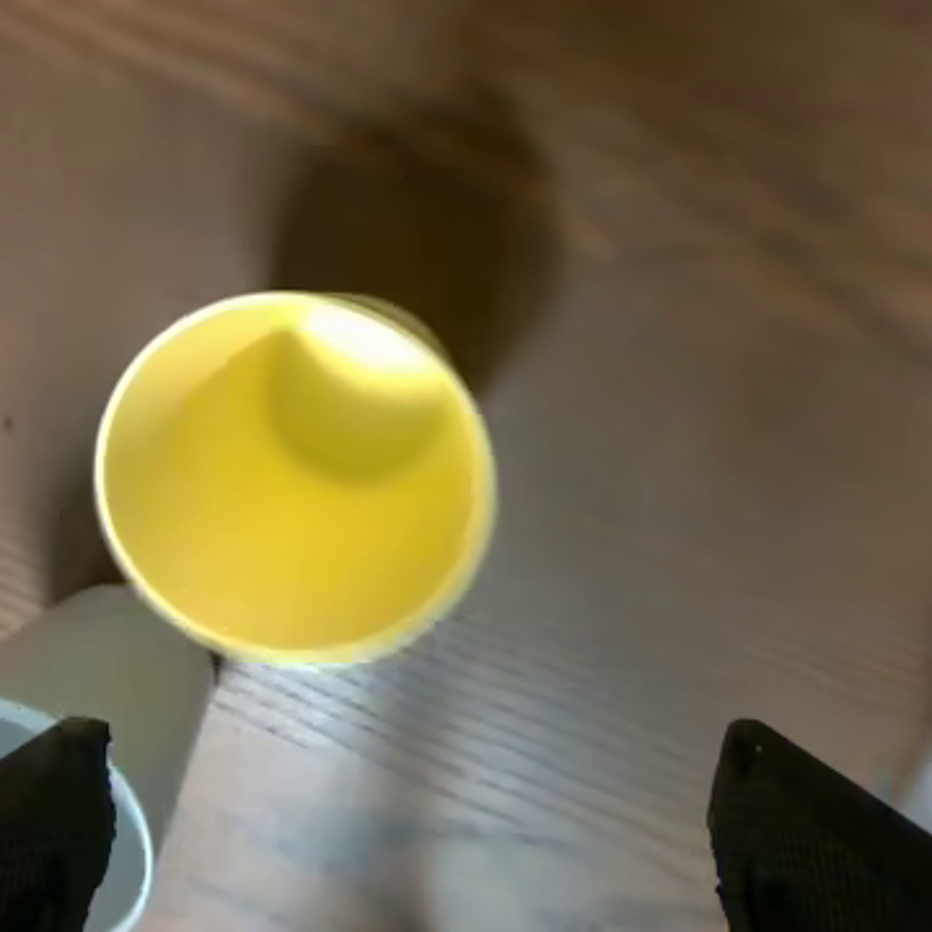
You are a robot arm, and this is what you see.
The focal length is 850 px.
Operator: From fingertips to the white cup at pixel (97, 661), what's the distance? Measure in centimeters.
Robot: 14.6 cm
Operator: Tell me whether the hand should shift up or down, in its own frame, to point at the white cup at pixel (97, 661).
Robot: Down
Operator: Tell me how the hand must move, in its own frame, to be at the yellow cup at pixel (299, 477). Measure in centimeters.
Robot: Left: 3.2 cm, then down: 3.4 cm, then forward: 14.3 cm
